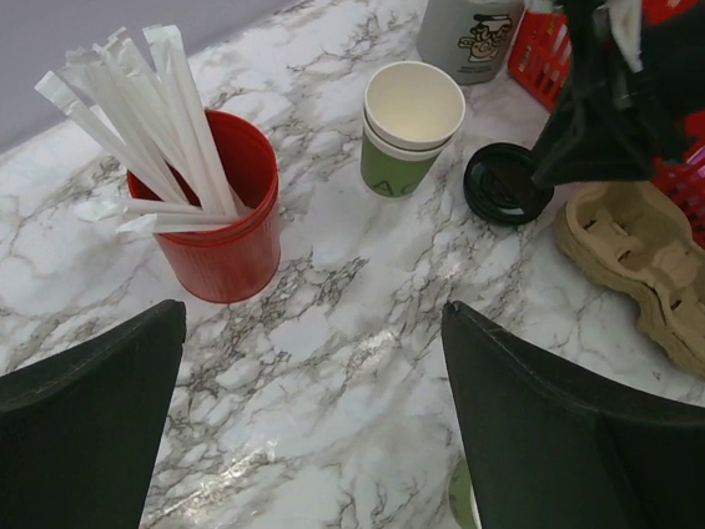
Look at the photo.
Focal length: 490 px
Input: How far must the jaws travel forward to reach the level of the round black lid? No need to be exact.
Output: 31cm.
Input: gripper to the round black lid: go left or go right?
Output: Right.
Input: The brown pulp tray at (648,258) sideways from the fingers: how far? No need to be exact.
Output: 30cm right.
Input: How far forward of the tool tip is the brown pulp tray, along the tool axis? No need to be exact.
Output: 20cm.
